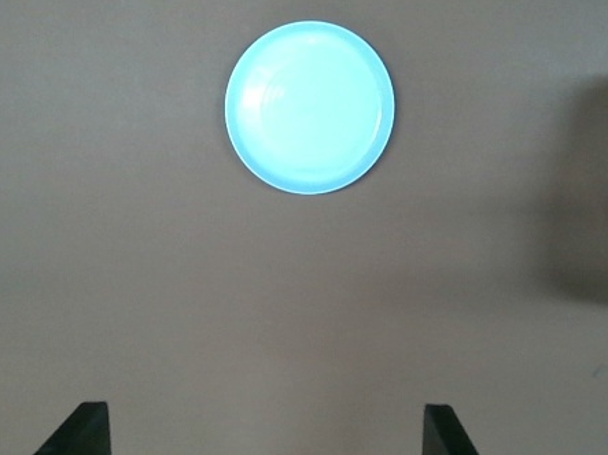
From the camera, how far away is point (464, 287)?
2.032 feet

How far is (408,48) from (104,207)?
1.287 feet

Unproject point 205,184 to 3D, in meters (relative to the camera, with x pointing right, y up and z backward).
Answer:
(-0.115, 0.050, -0.617)

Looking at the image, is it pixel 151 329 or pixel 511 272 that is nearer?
pixel 511 272

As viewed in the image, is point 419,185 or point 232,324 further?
point 232,324

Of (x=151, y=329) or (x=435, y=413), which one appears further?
(x=151, y=329)

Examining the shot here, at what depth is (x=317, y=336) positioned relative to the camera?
64.1 centimetres

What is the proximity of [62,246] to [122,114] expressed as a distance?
0.18 metres

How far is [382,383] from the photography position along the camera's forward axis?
2.119 ft

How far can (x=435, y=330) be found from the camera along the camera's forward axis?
24.83 inches

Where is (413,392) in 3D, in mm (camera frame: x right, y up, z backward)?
(134, -201, -645)

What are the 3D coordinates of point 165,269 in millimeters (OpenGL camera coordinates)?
(-167, -50, -638)

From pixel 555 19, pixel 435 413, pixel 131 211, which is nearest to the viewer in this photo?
pixel 435 413

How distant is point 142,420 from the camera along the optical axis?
0.67 m

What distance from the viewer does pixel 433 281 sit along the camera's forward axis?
621 mm

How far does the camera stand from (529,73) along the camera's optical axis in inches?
22.61

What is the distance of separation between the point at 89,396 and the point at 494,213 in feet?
1.80

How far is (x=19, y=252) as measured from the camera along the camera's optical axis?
2.119 ft

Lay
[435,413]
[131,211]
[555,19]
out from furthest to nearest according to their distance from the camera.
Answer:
1. [131,211]
2. [555,19]
3. [435,413]

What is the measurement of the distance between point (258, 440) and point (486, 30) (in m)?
0.55

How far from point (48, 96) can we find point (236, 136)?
8.92 inches

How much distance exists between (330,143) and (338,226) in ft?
0.32

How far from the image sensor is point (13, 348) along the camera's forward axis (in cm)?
66.8
